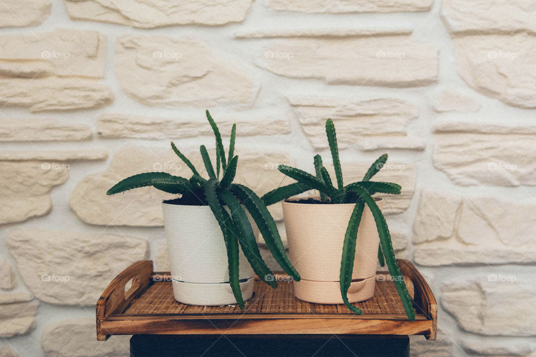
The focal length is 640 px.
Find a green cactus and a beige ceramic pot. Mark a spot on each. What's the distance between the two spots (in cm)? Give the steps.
Green cactus: pixel (350, 197), depth: about 87.8 cm
Beige ceramic pot: pixel (327, 251), depth: about 84.9 cm
Offset across the image: about 7.8 cm
Depth offset = 87.8 - 84.9 = 2.9 cm
Distance = sqrt(offset across the image^2 + depth offset^2) = sqrt(7.8^2 + 2.9^2) = 8.3 cm
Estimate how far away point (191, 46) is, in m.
1.047
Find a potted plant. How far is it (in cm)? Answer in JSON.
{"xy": [338, 232], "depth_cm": 84.5}
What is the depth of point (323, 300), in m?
0.859
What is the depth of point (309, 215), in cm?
85.2
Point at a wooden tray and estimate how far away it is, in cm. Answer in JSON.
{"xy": [258, 309], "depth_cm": 83.8}
